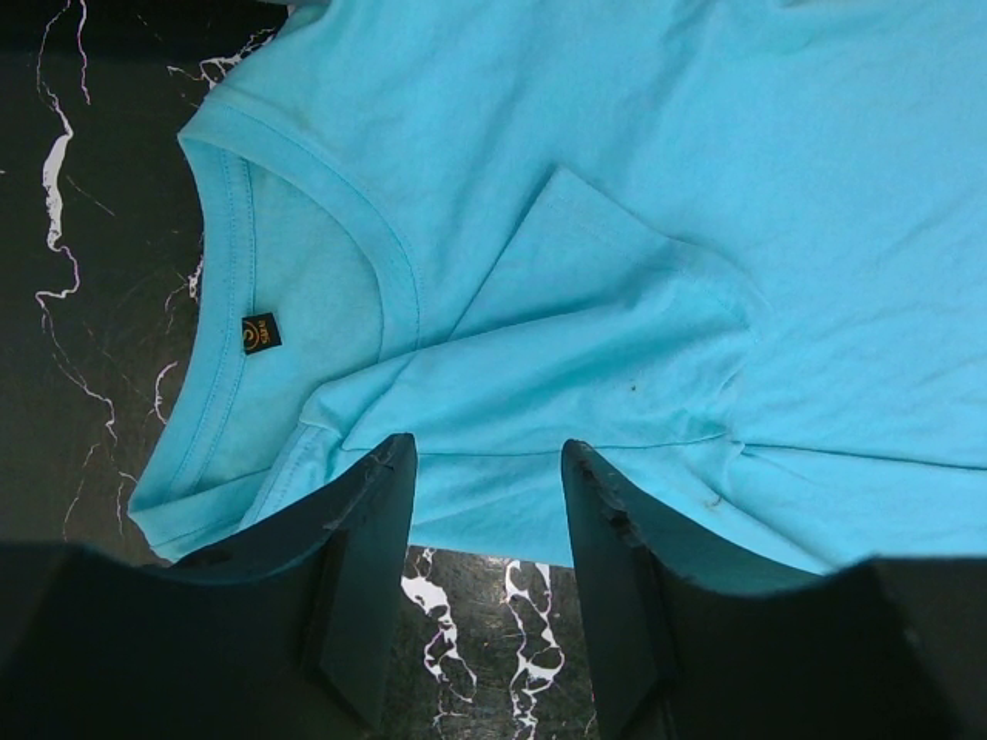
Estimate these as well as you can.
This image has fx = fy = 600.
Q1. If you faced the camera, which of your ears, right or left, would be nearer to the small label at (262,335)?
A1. right

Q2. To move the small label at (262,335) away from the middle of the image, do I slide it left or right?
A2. left

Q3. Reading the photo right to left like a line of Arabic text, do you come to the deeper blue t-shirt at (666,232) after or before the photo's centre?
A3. before

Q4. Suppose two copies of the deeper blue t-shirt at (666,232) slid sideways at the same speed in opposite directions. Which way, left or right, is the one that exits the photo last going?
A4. left

